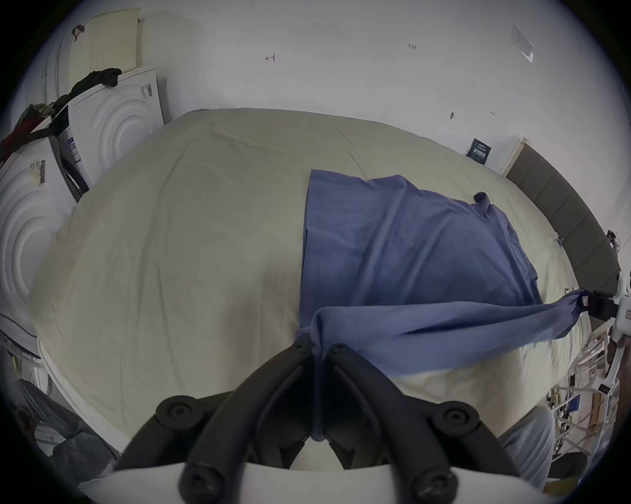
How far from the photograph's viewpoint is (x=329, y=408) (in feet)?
0.251

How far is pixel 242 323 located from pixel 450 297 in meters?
0.281

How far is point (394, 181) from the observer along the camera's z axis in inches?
14.96

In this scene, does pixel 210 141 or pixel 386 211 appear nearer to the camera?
pixel 386 211

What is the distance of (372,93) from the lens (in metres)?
0.715

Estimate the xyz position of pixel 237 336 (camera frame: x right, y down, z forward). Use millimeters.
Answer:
(-84, 89, 185)

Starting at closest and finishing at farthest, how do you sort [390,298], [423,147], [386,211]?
[390,298] → [386,211] → [423,147]

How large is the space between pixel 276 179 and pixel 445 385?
1.379 feet

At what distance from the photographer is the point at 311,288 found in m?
0.225

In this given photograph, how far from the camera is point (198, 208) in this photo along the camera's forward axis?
0.933 ft

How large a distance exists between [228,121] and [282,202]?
1.791ft

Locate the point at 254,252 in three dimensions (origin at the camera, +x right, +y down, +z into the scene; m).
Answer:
(-0.080, 0.001, 0.248)

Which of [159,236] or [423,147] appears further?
[423,147]

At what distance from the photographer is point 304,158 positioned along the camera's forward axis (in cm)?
41.0

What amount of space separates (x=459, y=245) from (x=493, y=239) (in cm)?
16.3

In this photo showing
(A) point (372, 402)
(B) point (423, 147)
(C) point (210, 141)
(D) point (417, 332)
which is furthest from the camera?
(B) point (423, 147)

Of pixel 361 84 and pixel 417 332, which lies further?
pixel 361 84

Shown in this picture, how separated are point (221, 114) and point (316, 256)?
0.822 m

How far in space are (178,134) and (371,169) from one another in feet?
2.120

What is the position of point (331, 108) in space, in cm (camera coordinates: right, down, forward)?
(7.3, -71.6, 80.1)

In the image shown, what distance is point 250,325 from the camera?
19.4 cm

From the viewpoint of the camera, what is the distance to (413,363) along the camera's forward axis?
0.128 metres

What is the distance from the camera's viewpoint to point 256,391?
58mm
